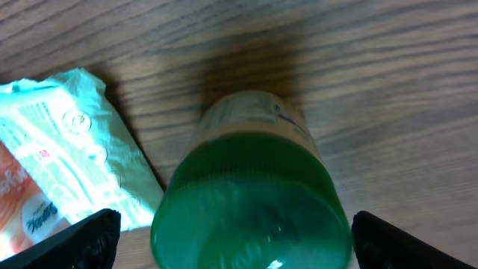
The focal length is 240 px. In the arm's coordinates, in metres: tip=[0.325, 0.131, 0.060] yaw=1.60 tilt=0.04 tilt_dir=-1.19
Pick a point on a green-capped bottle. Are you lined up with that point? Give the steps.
Green-capped bottle: at (250, 202)
Spot straight below the gripper: (241, 143)
Offset right in the image ≈ 0.005 m
Offset up in the image ≈ 0.025 m (measured parallel to the ground, though from here the point appears below the landing spot)
Image right, in the arm's axes = (cos(yaw), sin(yaw)) = (cos(1.60), sin(1.60)) = (-0.029, 1.000)
Image up, in the arm's axes = (-sin(yaw), cos(yaw)) = (-1.000, -0.029)
Move = offset right × image right + offset up × image up = 0.005 × (-0.029, 1.000) + 0.025 × (-1.000, -0.029) = (-0.025, 0.004) m
Goal = tip + move = (0.325, 0.131) + (-0.025, 0.004) = (0.300, 0.135) m
Length of the move = √((-0.025)² + 0.004²) = 0.025 m
Lined up (within 0.02 m)? 0.025 ≥ 0.02, so no
